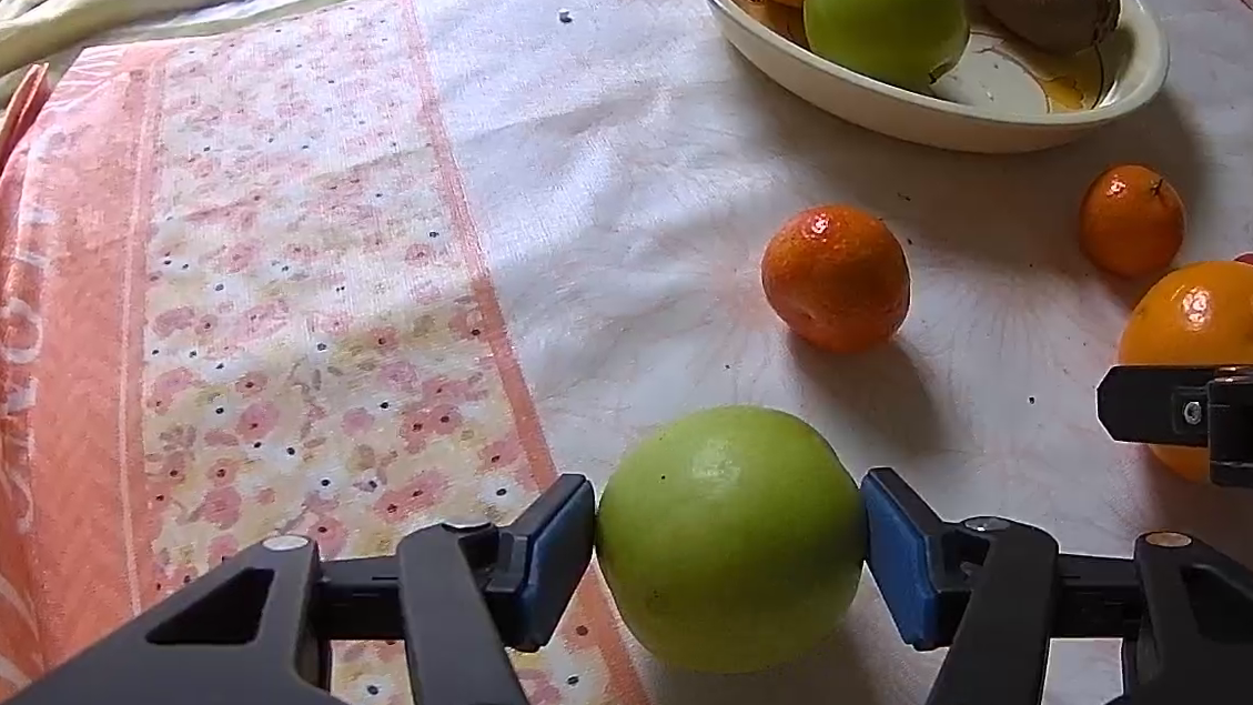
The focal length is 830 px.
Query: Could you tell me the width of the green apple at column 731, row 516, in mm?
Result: 45 millimeters
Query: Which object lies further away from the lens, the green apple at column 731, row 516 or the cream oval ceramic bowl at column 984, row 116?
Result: the cream oval ceramic bowl
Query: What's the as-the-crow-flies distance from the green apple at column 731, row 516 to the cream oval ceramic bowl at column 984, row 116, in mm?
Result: 165 millimeters
